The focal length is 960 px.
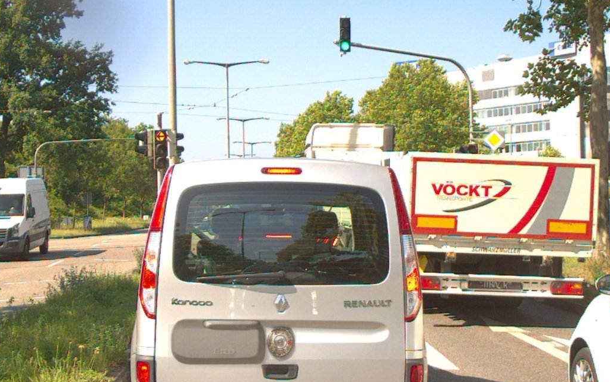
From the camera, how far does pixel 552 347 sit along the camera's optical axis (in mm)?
11035

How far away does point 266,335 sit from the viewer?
17.8 feet

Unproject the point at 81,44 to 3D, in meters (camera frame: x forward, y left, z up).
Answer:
(73.28, 17.21, 10.78)

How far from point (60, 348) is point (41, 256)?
25.9 m

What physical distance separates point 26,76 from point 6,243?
129 feet

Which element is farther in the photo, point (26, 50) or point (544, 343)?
point (26, 50)

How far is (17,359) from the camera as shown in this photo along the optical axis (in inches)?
293

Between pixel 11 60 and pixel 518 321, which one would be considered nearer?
pixel 518 321

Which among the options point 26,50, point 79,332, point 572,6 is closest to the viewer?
point 79,332

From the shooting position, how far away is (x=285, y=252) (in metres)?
6.02

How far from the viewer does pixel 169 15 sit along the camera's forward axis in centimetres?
2381

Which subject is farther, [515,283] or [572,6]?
[572,6]

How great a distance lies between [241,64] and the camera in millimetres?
60067

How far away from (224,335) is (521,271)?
9.69 meters

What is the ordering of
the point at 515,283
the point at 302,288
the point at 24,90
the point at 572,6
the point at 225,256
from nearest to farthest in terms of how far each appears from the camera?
1. the point at 302,288
2. the point at 225,256
3. the point at 515,283
4. the point at 572,6
5. the point at 24,90

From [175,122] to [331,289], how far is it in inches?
746

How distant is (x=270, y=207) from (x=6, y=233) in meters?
24.3

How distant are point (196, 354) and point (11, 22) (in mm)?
69192

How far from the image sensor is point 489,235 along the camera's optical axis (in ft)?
41.3

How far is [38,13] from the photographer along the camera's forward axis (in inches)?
2897

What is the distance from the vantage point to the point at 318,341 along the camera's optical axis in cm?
533

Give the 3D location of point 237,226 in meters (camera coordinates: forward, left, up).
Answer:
(7.10, 0.50, -0.25)

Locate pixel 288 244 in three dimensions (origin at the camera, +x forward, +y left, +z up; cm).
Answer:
(535, 9, -29)
